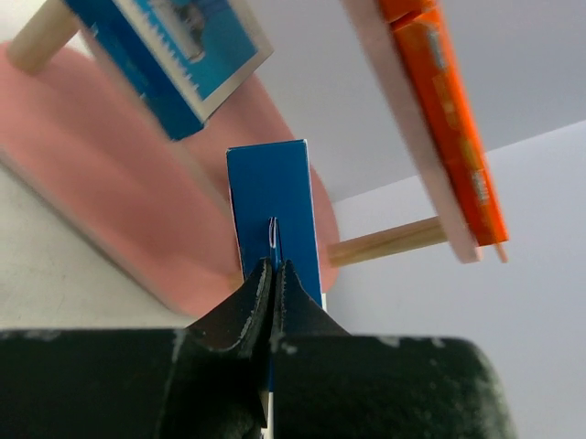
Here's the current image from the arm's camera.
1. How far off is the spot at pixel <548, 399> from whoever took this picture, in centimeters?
58.9 cm.
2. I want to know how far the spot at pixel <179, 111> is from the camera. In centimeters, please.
24.9 cm.
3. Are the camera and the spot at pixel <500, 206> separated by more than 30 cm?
Yes.
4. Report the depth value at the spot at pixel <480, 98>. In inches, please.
26.4 in.
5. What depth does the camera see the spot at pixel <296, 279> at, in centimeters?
11.6 cm.
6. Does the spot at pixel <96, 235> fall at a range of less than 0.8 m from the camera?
Yes.
